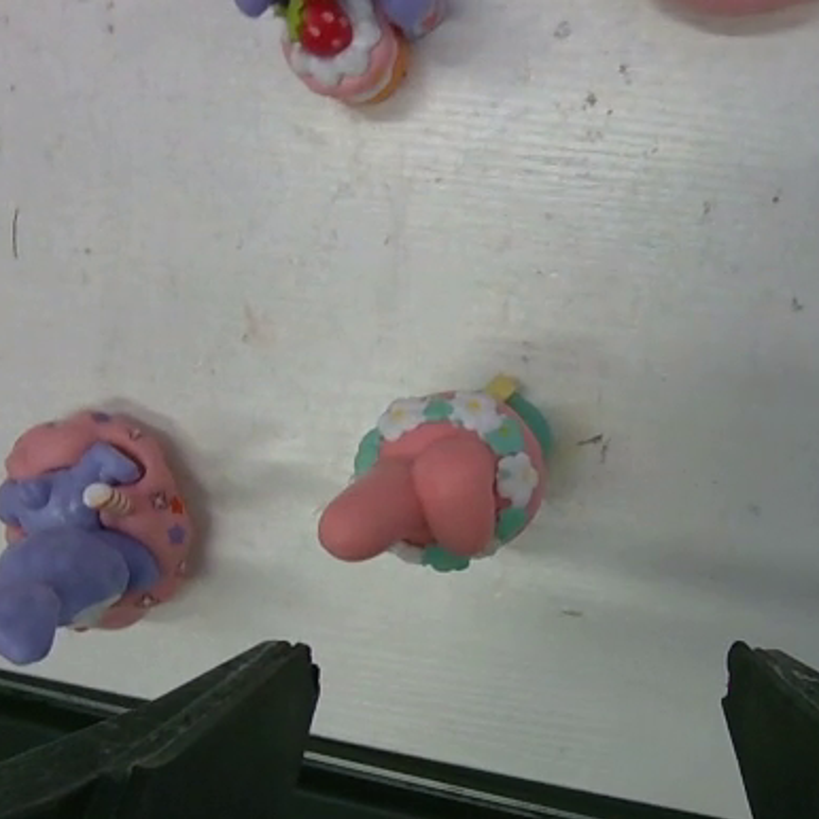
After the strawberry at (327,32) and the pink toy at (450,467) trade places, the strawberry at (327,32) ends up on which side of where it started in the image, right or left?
right

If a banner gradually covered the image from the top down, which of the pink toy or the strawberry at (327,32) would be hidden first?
the strawberry

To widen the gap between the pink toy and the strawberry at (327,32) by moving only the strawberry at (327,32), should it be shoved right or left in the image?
left

